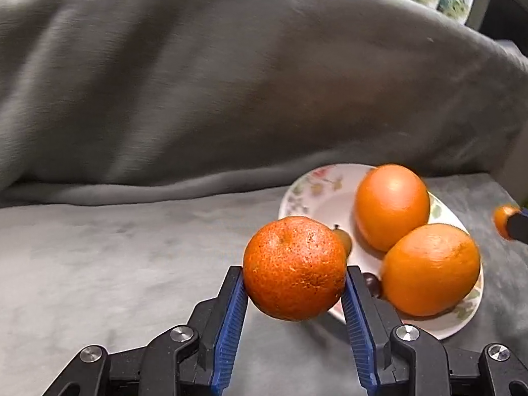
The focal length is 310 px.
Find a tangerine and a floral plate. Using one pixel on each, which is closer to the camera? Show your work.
Tangerine: at (293, 265), depth ≈ 10.0 cm
Floral plate: at (321, 194), depth ≈ 26.7 cm
Comparison: 10.0 < 26.7
Answer: tangerine
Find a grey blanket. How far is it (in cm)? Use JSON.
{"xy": [147, 64], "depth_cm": 18.7}
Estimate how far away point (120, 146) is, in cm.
22.5
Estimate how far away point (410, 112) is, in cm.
30.2
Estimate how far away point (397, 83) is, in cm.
26.9
